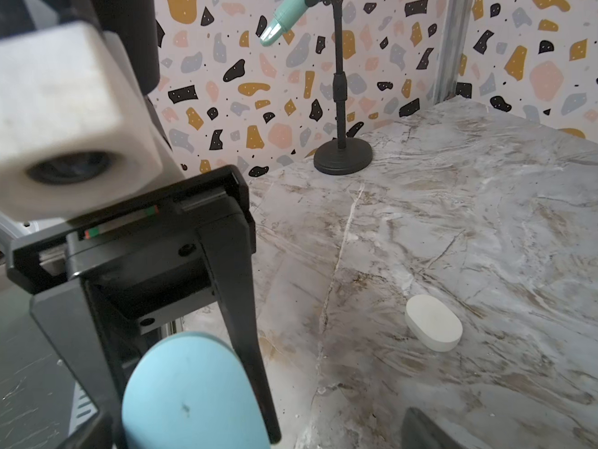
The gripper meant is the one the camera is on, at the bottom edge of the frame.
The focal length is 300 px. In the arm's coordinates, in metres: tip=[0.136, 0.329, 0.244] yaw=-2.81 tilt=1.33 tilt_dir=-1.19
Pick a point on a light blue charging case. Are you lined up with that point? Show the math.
Light blue charging case: pixel (195, 431)
Spot straight below the gripper: (258, 426)
Error right in the image ≈ -0.018 m
Error up in the image ≈ -0.003 m
Image right, in the arm's axes = (cos(yaw), sin(yaw)) = (cos(-2.81), sin(-2.81)) = (-0.946, -0.326)
Image up, in the arm's axes = (-sin(yaw), cos(yaw)) = (0.326, -0.946)
Move = error right · image right + error up · image up = -0.018 · (-0.946, -0.326) + (-0.003) · (0.326, -0.946) = (0.016, 0.009) m
Goal = tip + move = (0.136, 0.329) + (0.016, 0.009) = (0.152, 0.338) m
Distance to move = √(0.016² + 0.009²) = 0.018 m
Lined up (within 0.02 m)? 0.018 < 0.02, so yes
